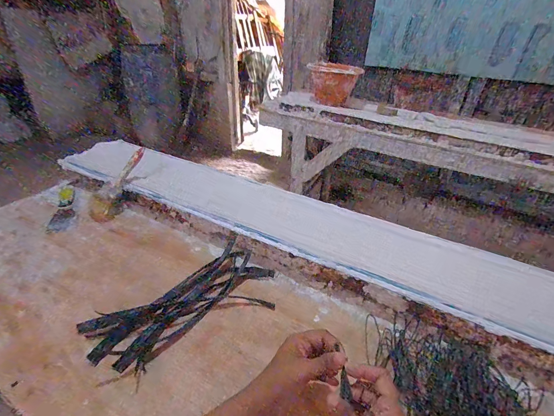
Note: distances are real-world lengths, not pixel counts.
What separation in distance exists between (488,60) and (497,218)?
1188mm

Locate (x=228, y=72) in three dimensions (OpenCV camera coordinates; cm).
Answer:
(-43.6, -122.9, 269.8)

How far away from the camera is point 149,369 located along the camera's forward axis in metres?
0.410

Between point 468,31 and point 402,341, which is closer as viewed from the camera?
point 402,341

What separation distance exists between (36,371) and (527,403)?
65.6 cm

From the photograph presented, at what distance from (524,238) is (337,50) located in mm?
1620

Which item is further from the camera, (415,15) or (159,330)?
(415,15)

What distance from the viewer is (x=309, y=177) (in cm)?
159.9

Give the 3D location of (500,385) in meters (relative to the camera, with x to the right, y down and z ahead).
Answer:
(0.309, 0.245, 0.412)

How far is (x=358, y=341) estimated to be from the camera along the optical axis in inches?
18.44

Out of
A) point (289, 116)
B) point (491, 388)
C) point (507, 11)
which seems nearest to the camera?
point (491, 388)

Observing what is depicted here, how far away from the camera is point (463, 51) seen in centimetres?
185.8

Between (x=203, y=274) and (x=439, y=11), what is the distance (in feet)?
7.001

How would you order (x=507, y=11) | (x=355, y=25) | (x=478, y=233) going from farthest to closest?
1. (x=355, y=25)
2. (x=507, y=11)
3. (x=478, y=233)

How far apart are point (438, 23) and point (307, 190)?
4.415 ft

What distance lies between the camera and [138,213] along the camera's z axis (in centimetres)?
69.9

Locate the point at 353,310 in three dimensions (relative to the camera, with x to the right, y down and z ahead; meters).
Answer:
(0.132, 0.177, 0.514)

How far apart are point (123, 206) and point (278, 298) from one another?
43.5 cm

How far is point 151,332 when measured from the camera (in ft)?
1.472

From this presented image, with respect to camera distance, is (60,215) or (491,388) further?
(60,215)

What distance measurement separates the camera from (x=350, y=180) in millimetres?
1510

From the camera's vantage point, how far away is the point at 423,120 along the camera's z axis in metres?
1.365

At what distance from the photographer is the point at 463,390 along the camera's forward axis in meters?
0.410
